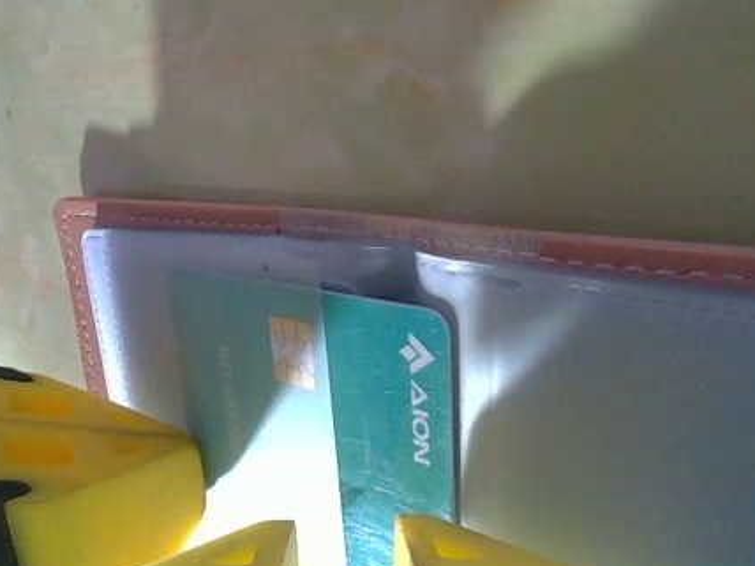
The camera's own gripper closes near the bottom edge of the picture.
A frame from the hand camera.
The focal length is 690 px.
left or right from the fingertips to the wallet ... Right.
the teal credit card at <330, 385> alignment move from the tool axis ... Left: 0.2 cm and up: 1.5 cm.
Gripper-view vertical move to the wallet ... Up.
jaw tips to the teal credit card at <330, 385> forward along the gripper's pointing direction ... 1.7 cm.
